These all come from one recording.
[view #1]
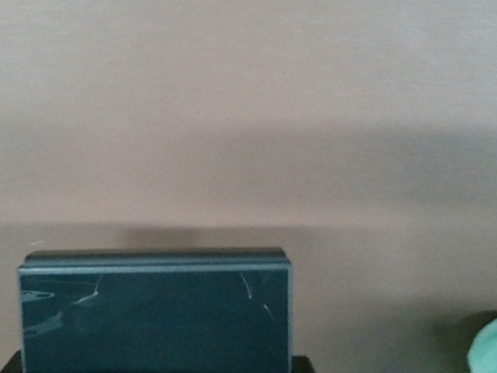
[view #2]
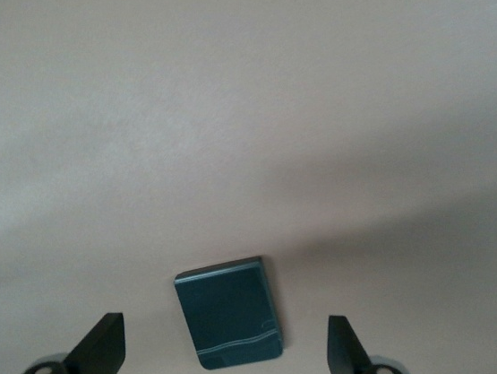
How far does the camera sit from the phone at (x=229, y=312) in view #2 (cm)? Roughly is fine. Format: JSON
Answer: {"answer_cm": 27}
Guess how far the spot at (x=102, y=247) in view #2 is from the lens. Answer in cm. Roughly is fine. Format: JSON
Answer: {"answer_cm": 29}
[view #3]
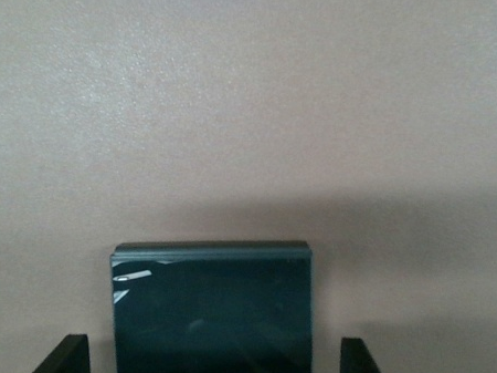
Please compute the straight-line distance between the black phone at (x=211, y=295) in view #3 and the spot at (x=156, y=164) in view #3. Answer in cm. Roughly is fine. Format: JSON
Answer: {"answer_cm": 5}
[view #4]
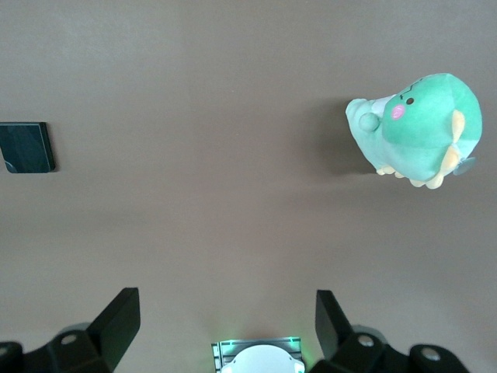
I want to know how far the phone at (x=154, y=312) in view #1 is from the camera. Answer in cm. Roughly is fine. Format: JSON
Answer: {"answer_cm": 13}
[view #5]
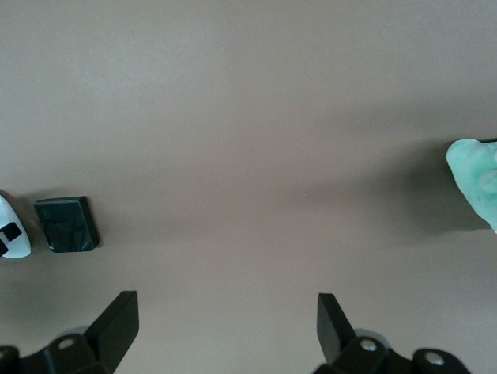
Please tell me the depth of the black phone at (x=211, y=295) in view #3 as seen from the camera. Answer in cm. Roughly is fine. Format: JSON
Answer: {"answer_cm": 15}
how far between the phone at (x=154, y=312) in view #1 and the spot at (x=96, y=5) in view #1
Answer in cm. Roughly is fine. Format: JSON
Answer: {"answer_cm": 11}
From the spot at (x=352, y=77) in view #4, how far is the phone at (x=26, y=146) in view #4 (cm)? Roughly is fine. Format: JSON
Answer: {"answer_cm": 54}
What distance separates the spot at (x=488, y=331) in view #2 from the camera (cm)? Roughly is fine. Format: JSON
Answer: {"answer_cm": 26}
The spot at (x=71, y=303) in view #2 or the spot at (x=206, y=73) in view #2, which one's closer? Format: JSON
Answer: {"answer": "spot at (x=206, y=73) in view #2"}
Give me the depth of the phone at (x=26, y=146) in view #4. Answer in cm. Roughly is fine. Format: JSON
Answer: {"answer_cm": 49}
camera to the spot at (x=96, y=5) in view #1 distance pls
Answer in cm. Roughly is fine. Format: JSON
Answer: {"answer_cm": 18}
